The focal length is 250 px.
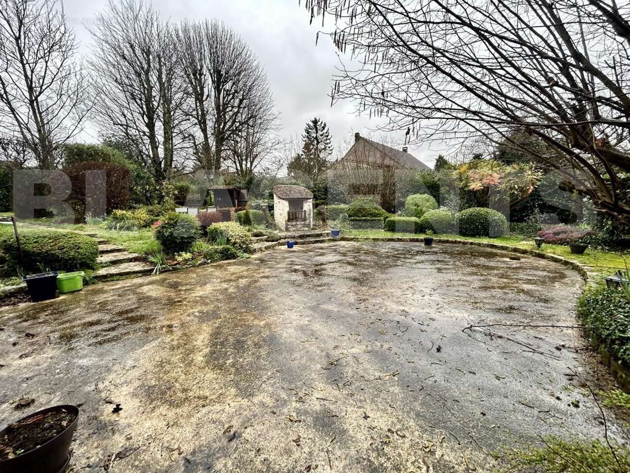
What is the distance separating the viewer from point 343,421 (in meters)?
1.75

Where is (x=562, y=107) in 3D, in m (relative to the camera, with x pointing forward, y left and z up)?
(1.50, -1.50, 0.78)

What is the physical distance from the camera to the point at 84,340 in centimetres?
292

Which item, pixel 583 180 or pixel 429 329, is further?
pixel 429 329

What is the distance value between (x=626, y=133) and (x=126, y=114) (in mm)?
15158

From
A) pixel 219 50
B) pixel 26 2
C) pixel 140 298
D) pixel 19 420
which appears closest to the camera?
pixel 19 420

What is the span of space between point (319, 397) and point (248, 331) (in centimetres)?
140

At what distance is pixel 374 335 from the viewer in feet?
9.64

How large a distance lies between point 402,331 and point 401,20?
2.96 metres

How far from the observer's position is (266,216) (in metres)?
12.4

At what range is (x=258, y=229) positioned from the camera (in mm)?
10859

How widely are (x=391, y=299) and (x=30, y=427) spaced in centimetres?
396

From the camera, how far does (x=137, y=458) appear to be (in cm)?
151

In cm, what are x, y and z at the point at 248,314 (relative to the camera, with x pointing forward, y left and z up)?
(358, 96, -112)

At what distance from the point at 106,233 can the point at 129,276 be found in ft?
12.6

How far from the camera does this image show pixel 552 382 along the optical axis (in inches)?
83.4

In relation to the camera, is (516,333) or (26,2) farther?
(26,2)

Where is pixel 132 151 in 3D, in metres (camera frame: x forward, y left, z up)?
(12.16, 8.94, 4.15)

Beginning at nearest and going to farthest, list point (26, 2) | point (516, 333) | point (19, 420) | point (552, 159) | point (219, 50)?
1. point (19, 420)
2. point (552, 159)
3. point (516, 333)
4. point (26, 2)
5. point (219, 50)

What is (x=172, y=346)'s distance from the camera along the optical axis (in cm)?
276

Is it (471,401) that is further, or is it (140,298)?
(140,298)

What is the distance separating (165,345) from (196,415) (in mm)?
1275

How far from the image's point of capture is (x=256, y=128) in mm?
16094
